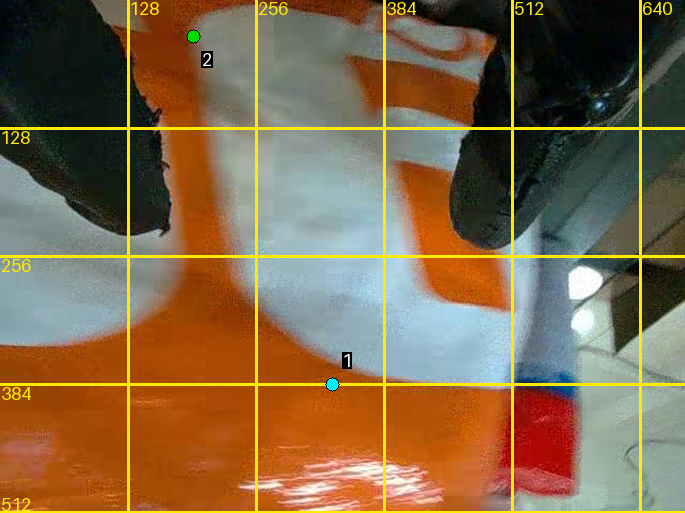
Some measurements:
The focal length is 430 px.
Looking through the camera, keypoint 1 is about 6 inches away.
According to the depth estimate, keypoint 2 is 7 inches from the camera.
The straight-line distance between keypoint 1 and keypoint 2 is 6 inches.
